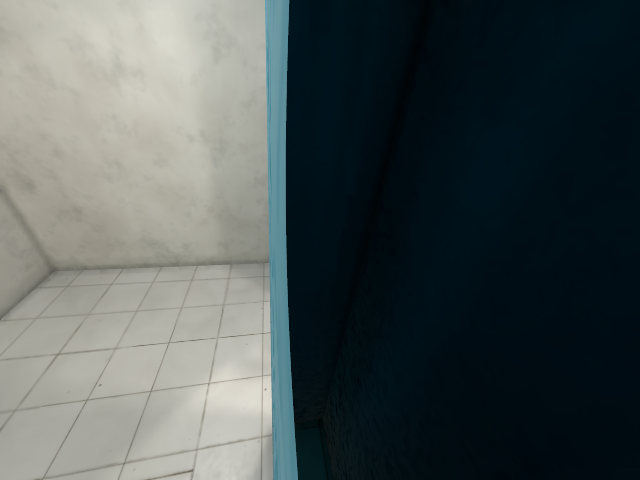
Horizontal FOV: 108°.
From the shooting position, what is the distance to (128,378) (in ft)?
4.428

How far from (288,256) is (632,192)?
0.567 m

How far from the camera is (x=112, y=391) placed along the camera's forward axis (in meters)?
1.288

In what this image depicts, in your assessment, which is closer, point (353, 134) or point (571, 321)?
point (571, 321)

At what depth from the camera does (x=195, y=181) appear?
1.791m

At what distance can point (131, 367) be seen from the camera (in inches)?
55.14

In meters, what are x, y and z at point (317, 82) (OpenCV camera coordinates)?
(-0.005, -0.290, 0.433)

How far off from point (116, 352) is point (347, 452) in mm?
1494

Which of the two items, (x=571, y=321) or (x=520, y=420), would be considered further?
(x=520, y=420)

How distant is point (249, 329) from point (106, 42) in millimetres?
1906

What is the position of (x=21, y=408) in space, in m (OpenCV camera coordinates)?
(-1.505, 0.849, 1.186)

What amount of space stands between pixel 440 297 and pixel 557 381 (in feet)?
0.540

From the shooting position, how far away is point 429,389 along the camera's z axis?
414 millimetres

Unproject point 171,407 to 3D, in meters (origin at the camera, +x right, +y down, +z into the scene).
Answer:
(-0.792, 0.893, 1.254)

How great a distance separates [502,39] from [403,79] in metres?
0.203

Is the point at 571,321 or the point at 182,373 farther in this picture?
the point at 182,373

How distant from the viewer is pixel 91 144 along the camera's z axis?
1.543m

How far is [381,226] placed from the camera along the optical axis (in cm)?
57.9

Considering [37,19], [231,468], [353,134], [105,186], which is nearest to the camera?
[353,134]

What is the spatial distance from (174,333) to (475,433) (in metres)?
1.806

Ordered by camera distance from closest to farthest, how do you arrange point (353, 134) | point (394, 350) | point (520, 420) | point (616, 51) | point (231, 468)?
point (616, 51), point (520, 420), point (353, 134), point (394, 350), point (231, 468)

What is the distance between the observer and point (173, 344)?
1545 millimetres

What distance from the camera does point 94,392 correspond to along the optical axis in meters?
1.276
